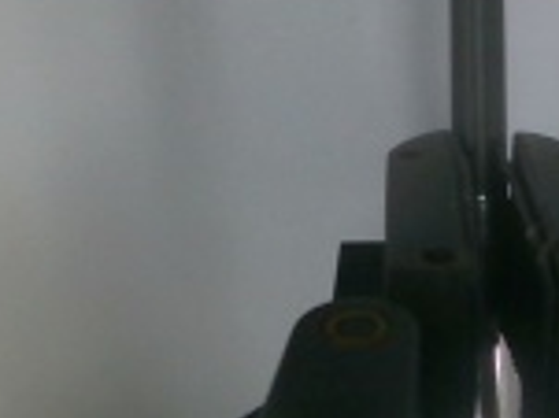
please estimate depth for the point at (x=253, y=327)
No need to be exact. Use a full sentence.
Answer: The distance between the lens and the point at (x=253, y=327) is 0.15 m.
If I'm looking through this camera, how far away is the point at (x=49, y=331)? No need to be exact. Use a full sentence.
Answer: The distance between the lens and the point at (x=49, y=331) is 0.16 m.
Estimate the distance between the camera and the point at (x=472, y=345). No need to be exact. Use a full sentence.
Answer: The point at (x=472, y=345) has a depth from the camera of 0.08 m.
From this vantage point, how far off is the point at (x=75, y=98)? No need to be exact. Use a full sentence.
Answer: Seen from the camera, the point at (x=75, y=98) lies at a depth of 0.16 m.
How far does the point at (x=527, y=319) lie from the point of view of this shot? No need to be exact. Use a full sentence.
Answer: The depth at the point at (x=527, y=319) is 0.08 m.
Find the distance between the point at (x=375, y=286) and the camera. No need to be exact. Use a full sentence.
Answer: Relative to the camera, the point at (x=375, y=286) sits at a depth of 0.08 m.
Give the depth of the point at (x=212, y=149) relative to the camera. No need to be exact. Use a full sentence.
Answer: In this image, the depth of the point at (x=212, y=149) is roughly 0.16 m.
